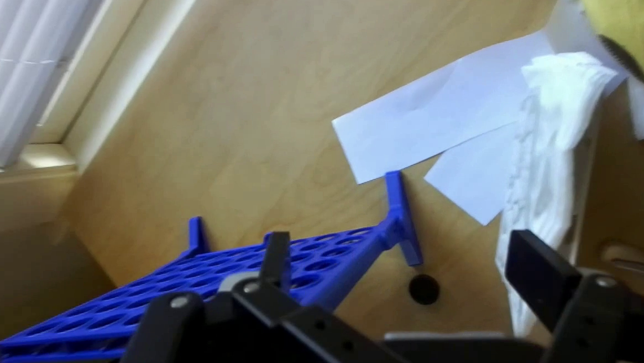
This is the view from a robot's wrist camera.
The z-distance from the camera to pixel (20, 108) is 499 millimeters.
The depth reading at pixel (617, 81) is 328 millimeters.
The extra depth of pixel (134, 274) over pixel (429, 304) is 165 millimeters.
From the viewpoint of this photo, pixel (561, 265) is 126 millimeters away.
